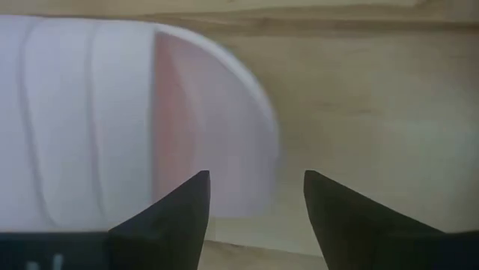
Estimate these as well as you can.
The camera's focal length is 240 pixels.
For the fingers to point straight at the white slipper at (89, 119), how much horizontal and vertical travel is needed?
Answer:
Go 70 millimeters left and 28 millimeters up.
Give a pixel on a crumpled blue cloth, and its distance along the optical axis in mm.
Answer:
I can't spot any crumpled blue cloth.
